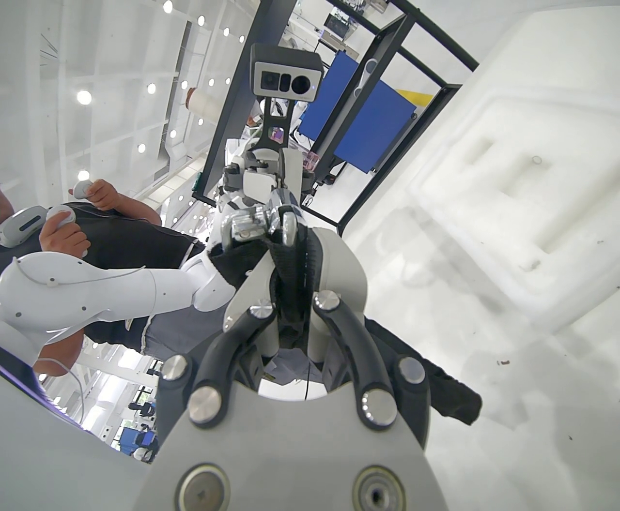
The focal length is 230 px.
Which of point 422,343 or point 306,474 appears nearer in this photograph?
point 306,474

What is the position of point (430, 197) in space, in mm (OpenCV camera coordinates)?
(204, -79, 363)

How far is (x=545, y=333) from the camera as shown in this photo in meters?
0.197

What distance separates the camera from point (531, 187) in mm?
232

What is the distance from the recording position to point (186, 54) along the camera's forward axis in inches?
173.98

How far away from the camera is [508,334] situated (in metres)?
0.226

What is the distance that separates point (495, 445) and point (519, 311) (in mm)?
130

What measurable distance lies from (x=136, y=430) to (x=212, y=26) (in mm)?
7926

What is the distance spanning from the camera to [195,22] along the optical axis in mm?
4207

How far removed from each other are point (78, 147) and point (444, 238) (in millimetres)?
5327

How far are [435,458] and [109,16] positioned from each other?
551.6 cm

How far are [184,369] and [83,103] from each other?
5246mm

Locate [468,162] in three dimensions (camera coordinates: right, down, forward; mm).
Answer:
(239, -122, 321)

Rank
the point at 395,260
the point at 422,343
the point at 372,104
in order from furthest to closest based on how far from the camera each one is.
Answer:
the point at 372,104, the point at 395,260, the point at 422,343

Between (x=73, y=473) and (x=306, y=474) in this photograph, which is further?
(x=73, y=473)

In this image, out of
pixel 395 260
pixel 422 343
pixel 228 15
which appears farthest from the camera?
pixel 228 15

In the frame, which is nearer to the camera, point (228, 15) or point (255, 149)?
point (255, 149)

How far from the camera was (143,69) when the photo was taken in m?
3.993

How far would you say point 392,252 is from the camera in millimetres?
456

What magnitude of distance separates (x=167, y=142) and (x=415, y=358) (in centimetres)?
601.3

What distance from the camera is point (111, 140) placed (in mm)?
4044

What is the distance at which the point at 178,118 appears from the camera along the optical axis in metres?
4.808

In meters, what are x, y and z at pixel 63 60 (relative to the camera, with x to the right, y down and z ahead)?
(-3.299, -2.597, 2.832)
